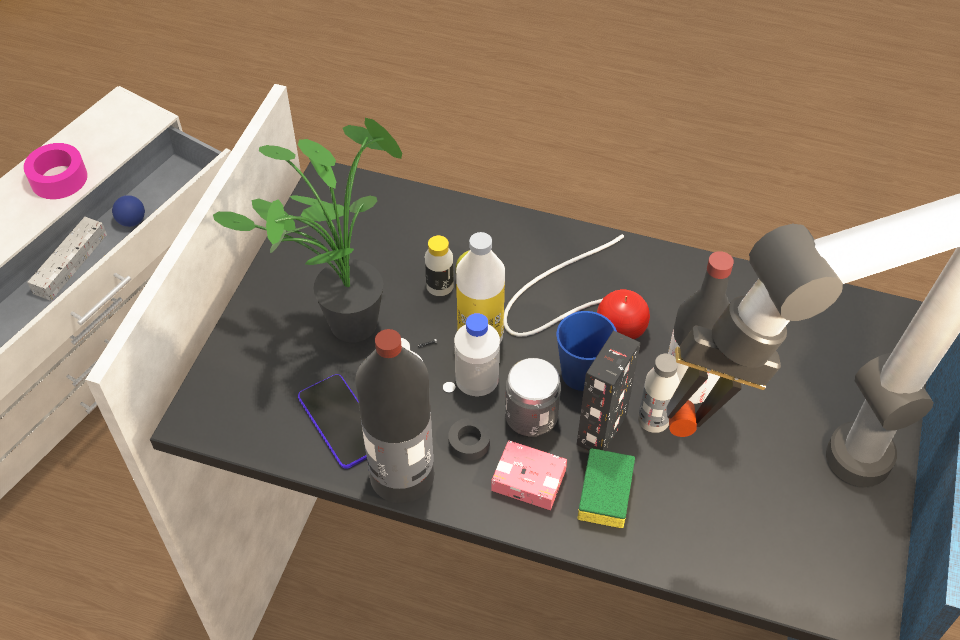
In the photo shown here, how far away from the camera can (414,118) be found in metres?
3.332

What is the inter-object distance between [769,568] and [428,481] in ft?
1.502

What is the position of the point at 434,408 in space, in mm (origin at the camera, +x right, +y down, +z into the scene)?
(-65, 126, 1634)

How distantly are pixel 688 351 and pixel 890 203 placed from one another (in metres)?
2.122

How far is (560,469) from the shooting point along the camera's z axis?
154.0 cm

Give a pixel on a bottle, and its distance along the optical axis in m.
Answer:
(481, 284), 1.572 m

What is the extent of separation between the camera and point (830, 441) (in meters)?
1.569

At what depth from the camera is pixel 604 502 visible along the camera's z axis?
1508 millimetres

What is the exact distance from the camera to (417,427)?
1412 mm

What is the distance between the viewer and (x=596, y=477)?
1.531m

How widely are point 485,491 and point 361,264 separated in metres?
0.381

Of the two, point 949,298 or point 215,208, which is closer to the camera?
point 949,298

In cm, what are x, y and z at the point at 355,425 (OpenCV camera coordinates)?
(-17.4, 14.7, 160.7)

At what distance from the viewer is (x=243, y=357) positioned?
1.687 meters

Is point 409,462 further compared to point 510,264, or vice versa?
point 510,264

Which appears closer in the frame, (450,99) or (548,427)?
(548,427)

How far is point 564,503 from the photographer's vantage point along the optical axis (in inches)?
60.76

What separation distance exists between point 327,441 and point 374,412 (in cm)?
24.2
